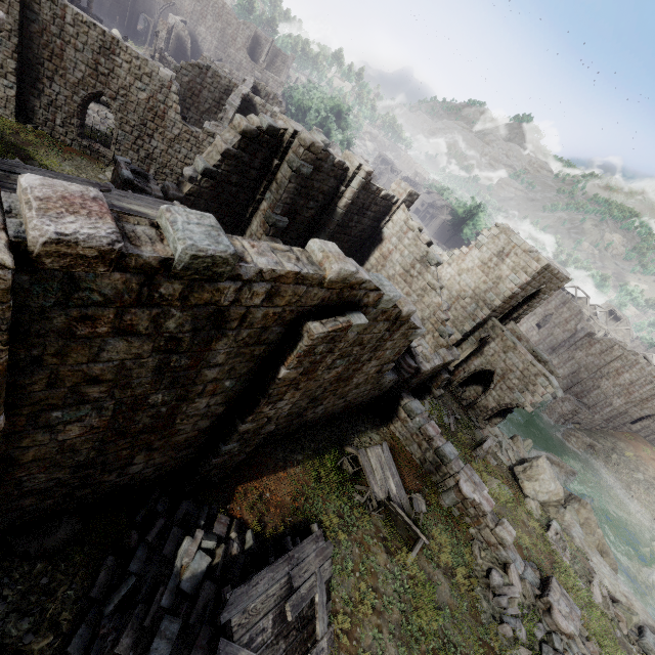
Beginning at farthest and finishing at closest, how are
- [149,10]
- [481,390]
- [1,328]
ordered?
[149,10] → [481,390] → [1,328]

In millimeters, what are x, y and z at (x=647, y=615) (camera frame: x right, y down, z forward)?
(15656, 14102, 16031)

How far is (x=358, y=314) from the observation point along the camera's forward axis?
6348 mm

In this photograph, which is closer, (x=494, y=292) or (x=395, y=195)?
(x=395, y=195)

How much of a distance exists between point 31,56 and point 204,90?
1172cm

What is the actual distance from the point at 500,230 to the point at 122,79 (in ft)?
77.6

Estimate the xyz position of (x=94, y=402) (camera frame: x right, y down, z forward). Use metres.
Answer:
(-3.18, 1.03, 4.47)

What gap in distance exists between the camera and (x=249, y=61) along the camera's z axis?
64.8 metres

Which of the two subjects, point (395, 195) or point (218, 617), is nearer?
point (218, 617)

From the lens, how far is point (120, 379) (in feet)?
14.3

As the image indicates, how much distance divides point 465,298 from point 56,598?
2307 centimetres

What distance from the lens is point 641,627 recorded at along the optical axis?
1428 centimetres

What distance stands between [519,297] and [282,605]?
2132cm

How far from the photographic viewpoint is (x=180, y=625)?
629 centimetres

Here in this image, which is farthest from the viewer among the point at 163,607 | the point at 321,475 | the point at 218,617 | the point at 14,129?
the point at 14,129

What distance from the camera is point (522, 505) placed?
55.3 ft

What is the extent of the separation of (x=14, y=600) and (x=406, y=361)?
42.2 ft

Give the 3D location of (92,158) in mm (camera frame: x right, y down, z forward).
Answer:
(-14142, -10198, 19719)

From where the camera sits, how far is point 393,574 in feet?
33.4

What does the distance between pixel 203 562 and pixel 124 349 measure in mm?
5948

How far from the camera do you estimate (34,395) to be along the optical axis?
3795 mm

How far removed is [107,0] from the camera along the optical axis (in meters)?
53.6

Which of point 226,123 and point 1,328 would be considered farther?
point 226,123
